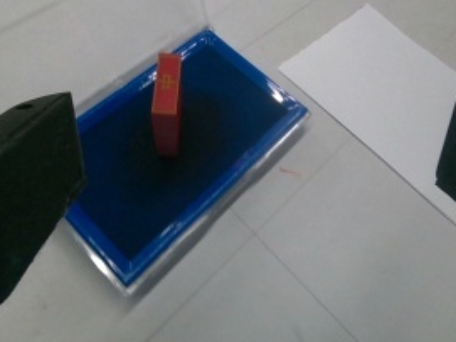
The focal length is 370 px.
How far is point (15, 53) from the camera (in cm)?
18.6
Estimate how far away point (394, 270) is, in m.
0.190
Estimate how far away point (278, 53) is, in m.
0.249
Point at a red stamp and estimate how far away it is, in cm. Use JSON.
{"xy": [165, 103], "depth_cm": 15.2}
